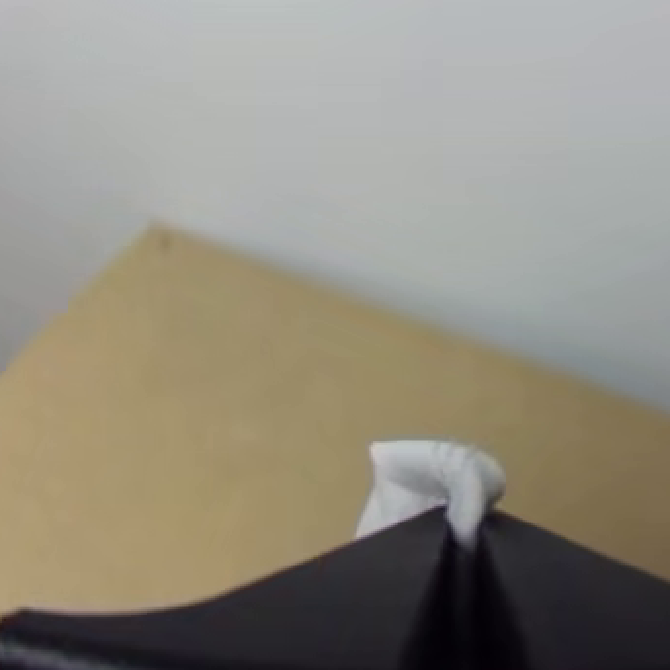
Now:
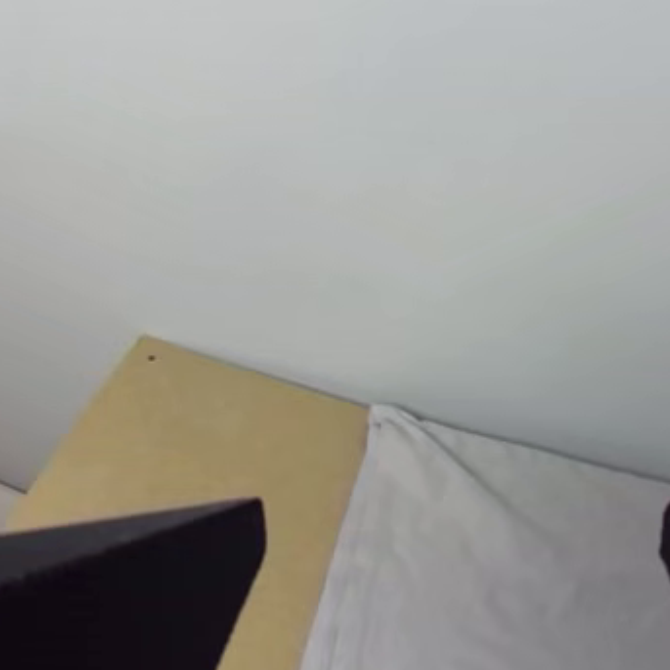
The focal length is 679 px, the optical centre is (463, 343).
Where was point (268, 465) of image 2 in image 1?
[278, 361]
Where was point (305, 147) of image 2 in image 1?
[352, 4]
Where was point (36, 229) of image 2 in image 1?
[44, 102]
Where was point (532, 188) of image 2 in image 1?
[600, 63]
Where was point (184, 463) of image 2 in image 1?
[180, 351]
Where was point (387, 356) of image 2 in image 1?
[422, 254]
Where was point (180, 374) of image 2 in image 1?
[186, 262]
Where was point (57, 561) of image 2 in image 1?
on the gripper
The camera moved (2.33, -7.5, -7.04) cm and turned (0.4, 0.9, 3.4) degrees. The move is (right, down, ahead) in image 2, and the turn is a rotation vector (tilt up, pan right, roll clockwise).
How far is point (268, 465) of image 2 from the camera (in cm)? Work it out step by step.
Match in image 1: (278, 361)
Lens distortion: too large to triangulate
Depth: about 52.5 cm
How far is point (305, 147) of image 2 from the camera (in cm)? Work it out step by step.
Match in image 1: (352, 4)
Lens distortion: too large to triangulate
Depth: about 48.8 cm
